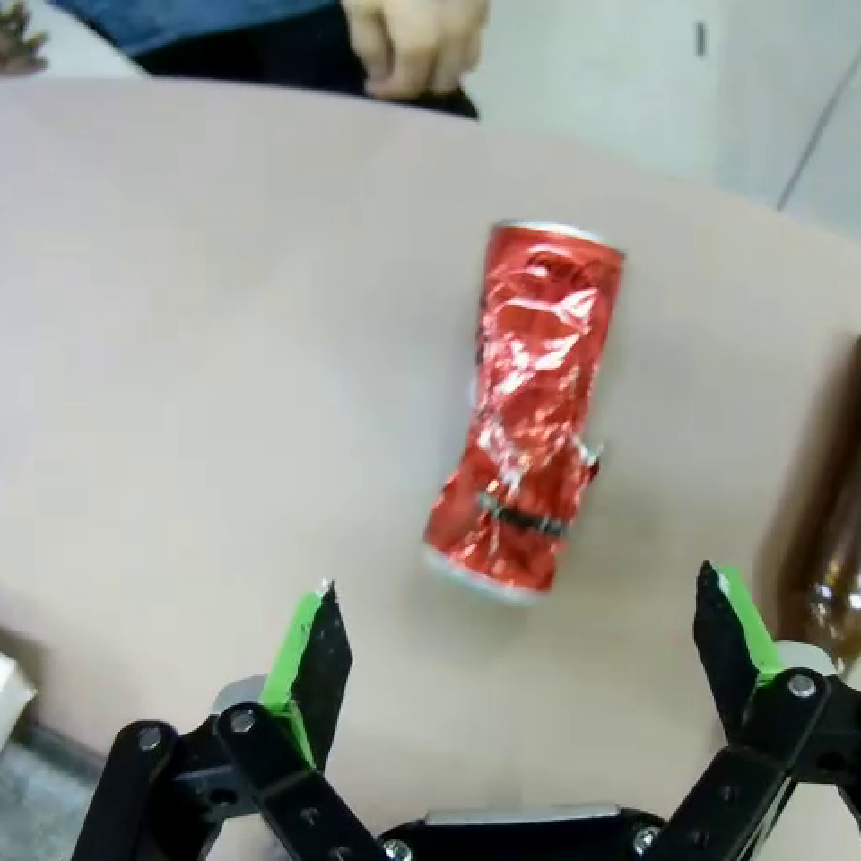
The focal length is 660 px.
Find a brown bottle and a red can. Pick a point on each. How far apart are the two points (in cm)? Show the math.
Brown bottle: pixel (849, 560), depth ~ 21.8 cm
Red can: pixel (503, 512), depth ~ 22.0 cm
Gap across the image ~ 13.1 cm
Depth gap = 22.0 - 21.8 = 0.2 cm
Distance = sqrt(gap across the image**2 + depth gap**2) = sqrt(13.1**2 + 0.2**2) = 13.1 cm
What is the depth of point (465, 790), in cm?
26.6
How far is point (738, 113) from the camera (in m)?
1.105
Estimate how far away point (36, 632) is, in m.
0.274
